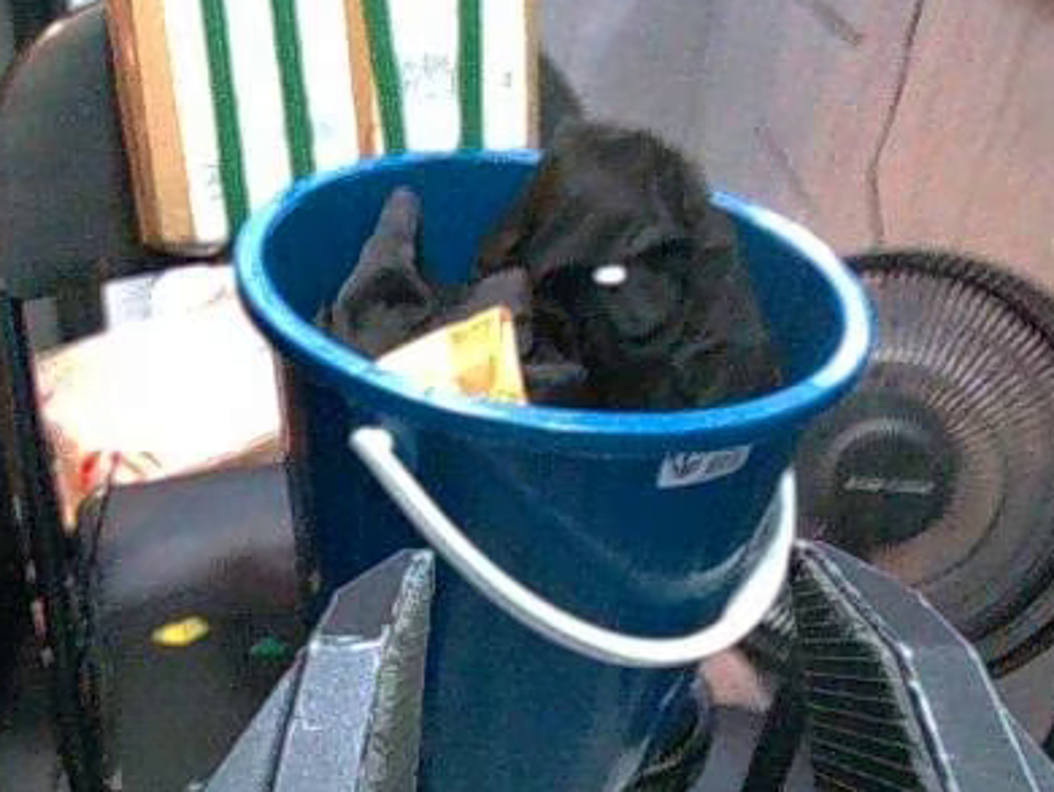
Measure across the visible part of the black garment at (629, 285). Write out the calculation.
Physical span: about 12.7 cm
Edges: (539, 351), (725, 216)
Span in the image = sqrt((725 - 539)^2 + (351 - 216)^2) = 230 px
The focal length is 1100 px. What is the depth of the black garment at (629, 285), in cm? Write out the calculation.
Distance = focal length * physical span / span in the image = 1100 * 12.7 / 230 = 60.7 cm
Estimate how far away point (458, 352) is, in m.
0.570
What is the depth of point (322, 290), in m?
0.606
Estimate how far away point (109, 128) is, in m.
0.681
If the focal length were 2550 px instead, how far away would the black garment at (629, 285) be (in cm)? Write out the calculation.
Distance = focal length * physical span / span in the image = 2550 * 12.7 / 230 = 140.8 cm
